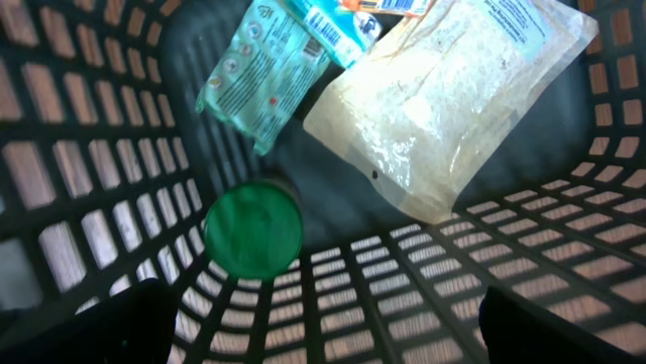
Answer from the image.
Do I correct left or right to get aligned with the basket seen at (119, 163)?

Looks like left.

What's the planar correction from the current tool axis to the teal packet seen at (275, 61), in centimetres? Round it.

To line the gripper up with the teal packet seen at (275, 61) in its own frame, it should move 4 cm to the left and 4 cm up.

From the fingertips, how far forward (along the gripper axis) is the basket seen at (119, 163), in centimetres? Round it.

Something like 10 cm.

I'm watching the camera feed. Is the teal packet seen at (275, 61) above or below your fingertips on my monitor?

In the image, the teal packet seen at (275, 61) is above the fingertips.

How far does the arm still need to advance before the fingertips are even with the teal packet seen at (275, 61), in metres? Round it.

0.21 m forward.

